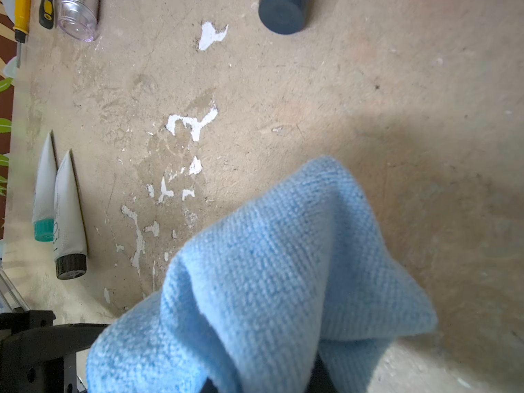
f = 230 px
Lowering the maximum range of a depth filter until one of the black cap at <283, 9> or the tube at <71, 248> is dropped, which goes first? The tube
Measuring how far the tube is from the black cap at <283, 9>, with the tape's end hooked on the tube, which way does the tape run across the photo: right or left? Right
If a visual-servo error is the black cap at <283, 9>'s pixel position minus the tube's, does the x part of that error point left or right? Right
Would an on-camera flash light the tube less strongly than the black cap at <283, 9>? Yes
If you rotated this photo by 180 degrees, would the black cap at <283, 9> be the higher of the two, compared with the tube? No
